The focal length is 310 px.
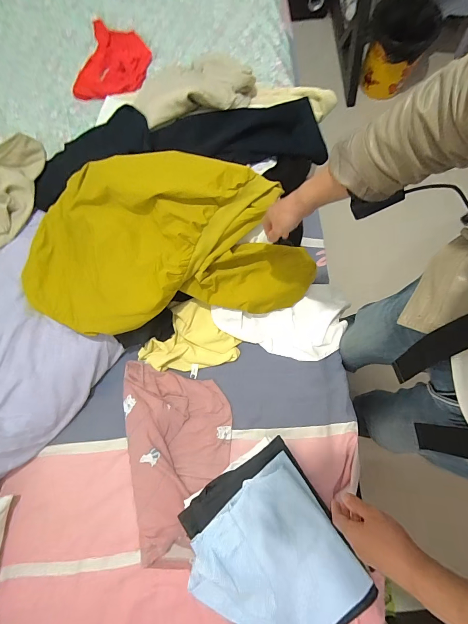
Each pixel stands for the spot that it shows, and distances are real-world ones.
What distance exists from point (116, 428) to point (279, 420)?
39.5cm

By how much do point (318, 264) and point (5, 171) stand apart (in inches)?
32.41

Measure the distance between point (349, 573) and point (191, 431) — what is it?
410 mm

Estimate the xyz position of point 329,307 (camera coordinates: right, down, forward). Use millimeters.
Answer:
(243, -12, 789)

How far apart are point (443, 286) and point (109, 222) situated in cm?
60.0

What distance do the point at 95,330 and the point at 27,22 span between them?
993 mm

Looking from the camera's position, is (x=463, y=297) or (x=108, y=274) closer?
(x=463, y=297)

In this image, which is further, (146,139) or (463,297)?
(146,139)

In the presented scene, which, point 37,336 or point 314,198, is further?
point 37,336

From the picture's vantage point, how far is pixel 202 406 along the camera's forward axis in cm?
74.0

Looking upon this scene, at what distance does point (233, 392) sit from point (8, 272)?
2.078ft

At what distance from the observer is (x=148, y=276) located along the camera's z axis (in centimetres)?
63.2

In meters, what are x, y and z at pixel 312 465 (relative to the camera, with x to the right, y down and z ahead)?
(0.202, 0.391, 0.797)

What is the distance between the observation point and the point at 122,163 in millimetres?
605

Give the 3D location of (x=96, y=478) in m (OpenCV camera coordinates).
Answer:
(-0.325, 0.394, 0.738)

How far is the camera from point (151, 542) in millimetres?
660

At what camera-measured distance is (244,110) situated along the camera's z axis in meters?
0.68

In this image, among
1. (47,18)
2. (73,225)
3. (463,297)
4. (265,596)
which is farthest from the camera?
(47,18)

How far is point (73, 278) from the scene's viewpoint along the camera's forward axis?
0.70m

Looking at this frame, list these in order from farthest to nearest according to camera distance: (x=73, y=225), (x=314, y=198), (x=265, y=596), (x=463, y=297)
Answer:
1. (x=73, y=225)
2. (x=265, y=596)
3. (x=314, y=198)
4. (x=463, y=297)

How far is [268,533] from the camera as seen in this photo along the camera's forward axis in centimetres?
58.9

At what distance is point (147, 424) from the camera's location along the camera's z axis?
0.72 meters

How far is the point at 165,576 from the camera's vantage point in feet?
2.25
